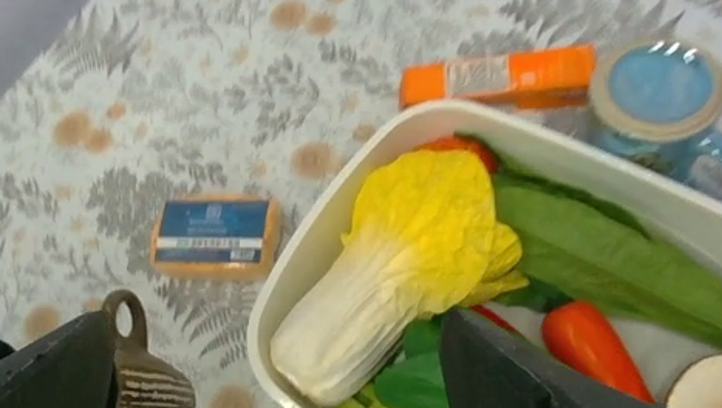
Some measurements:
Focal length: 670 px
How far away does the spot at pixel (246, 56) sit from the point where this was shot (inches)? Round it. Roughly 28 inches from the viewpoint.
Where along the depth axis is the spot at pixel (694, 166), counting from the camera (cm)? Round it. About 49 centimetres from the camera.
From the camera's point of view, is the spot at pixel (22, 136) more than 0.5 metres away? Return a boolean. true
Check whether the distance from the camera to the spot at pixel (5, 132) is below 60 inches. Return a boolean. true
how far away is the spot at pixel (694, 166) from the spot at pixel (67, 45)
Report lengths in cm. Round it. It comes to 65 centimetres.
